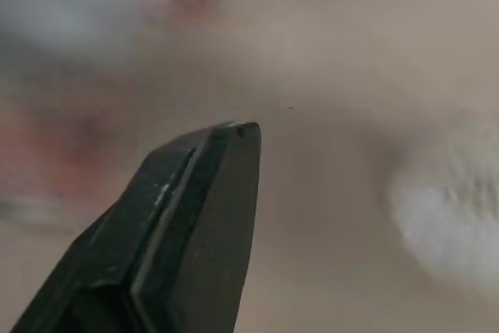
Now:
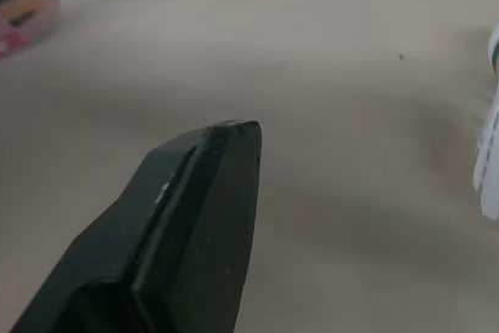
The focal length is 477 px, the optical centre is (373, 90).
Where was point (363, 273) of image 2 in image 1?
[347, 255]
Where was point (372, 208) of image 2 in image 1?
[370, 223]
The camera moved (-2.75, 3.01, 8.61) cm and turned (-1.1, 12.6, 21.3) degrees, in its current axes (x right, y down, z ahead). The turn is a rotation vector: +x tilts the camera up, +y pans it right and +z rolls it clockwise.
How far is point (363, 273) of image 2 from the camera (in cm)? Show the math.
Match in image 1: (347, 255)
Lens distortion: small
Corrected for the turn = (347, 255) rotated by (1.1, -12.6, -21.3) degrees = (304, 266)
Disparity in x = 304 - 363 = -59 px
Pixels from centre = 304 - 373 = -69 px
Depth = (focal length · move right - pixels from centre · move ahead) / disparity = (477 · (-2.75) - (-69) · 8.61) / (-59) = (-1311.75 - (-594.09)) / (-59) = -717.66 / (-59) = 12.2 cm
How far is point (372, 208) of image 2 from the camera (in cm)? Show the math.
Match in image 1: (370, 223)
Lens distortion: small
Corrected for the turn = (370, 223) rotated by (1.1, -12.6, -21.3) degrees = (314, 227)
Disparity in x = 314 - 372 = -58 px
Pixels from centre = 314 - 373 = -59 px
Depth = (focal length · move right - pixels from centre · move ahead) / disparity = (477 · (-2.75) - (-59) · 8.61) / (-58) = (-1311.75 - (-507.99)) / (-58) = -803.76 / (-58) = 13.9 cm
